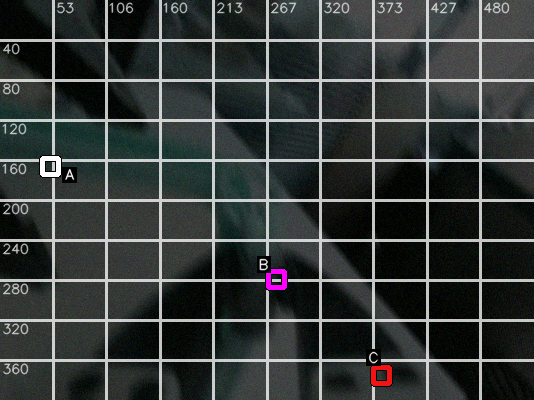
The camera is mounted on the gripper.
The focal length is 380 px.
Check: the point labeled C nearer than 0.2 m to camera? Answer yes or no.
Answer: yes
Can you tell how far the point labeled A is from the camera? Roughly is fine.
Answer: 0.12 m
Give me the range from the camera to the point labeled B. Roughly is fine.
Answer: 0.13 m
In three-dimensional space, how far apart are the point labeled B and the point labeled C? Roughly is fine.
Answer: 0.06 m
